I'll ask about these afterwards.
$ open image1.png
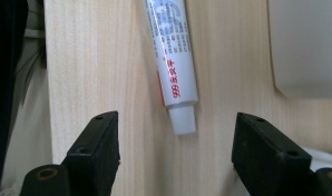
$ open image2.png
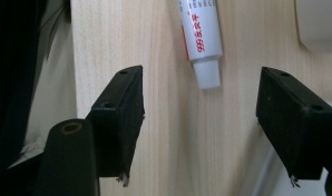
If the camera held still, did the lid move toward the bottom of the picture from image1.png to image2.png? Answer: no
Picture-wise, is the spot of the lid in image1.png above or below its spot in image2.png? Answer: below
